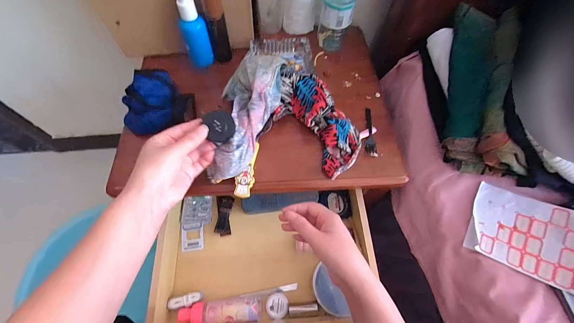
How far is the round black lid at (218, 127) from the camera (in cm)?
34.5
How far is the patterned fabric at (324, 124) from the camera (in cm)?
43.2
